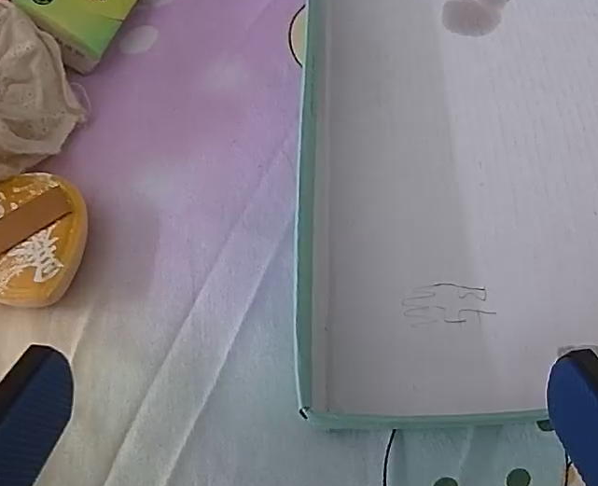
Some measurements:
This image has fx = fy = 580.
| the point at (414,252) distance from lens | 18.8 centimetres |
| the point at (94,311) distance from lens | 18.8 centimetres |
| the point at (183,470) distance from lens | 16.3 centimetres |
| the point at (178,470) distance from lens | 16.4 centimetres |
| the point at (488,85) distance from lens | 21.4 centimetres |
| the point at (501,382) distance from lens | 16.7 centimetres |
